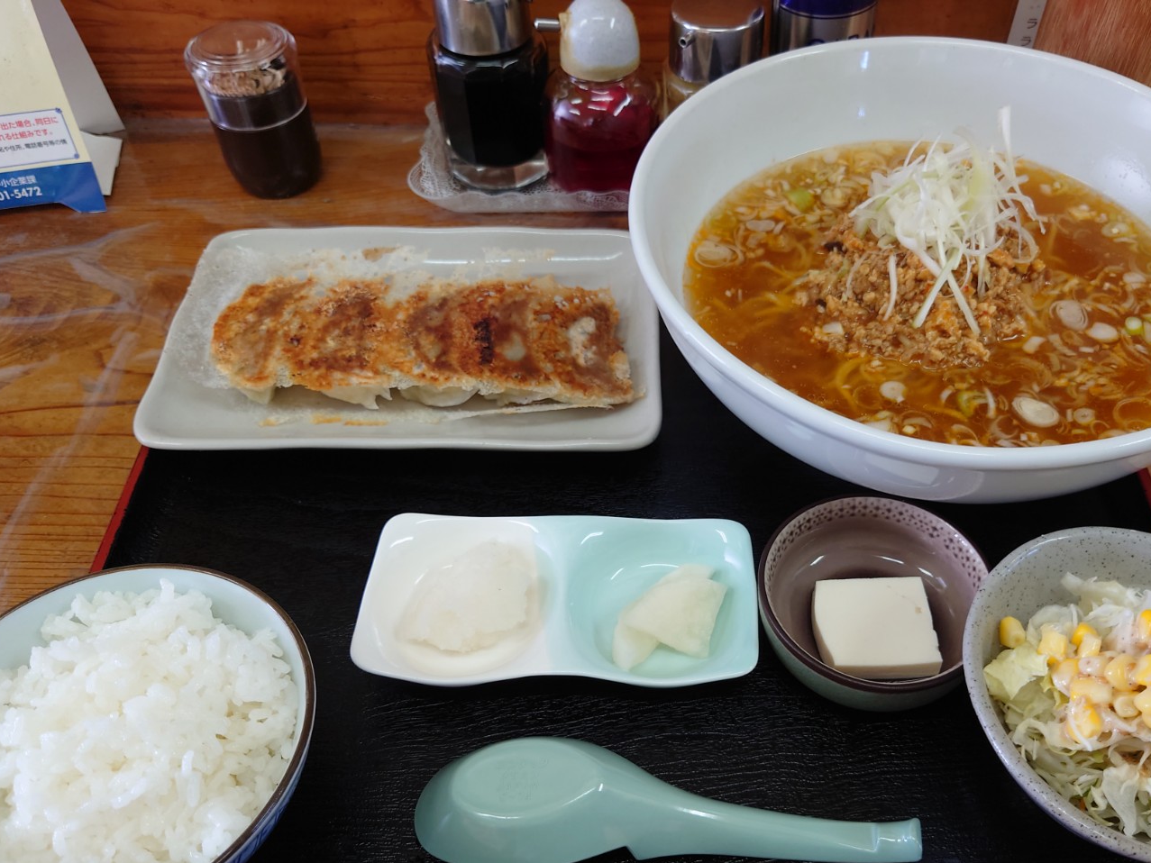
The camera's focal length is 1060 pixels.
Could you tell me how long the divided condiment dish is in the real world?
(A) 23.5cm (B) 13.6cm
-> (B) 13.6cm
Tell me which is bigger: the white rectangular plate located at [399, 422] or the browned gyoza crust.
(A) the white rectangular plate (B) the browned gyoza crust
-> (A) the white rectangular plate
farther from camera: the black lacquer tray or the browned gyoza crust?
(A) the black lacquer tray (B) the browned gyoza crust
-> (B) the browned gyoza crust
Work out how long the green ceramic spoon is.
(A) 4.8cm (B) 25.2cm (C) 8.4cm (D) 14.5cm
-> (D) 14.5cm
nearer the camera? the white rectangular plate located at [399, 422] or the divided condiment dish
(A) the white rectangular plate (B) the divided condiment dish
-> (B) the divided condiment dish
